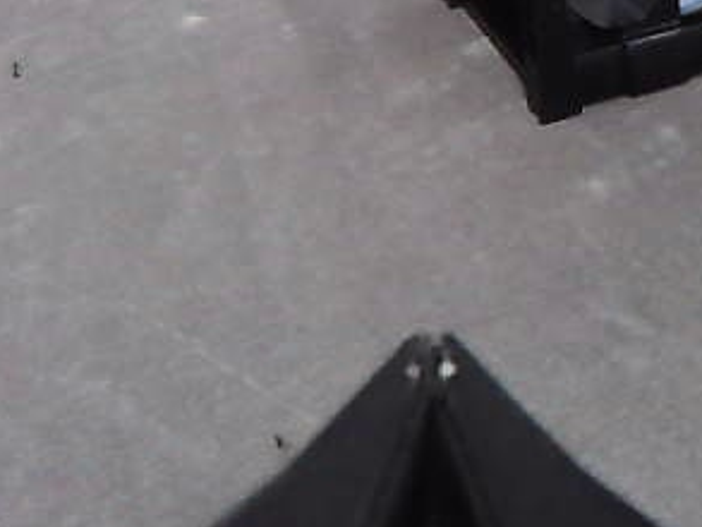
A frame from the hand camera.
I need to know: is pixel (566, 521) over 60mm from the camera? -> yes
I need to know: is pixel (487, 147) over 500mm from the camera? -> no
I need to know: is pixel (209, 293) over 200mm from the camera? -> yes
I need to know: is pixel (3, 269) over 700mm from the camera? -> no
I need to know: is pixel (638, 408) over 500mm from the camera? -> no
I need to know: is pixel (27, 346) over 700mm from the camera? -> no
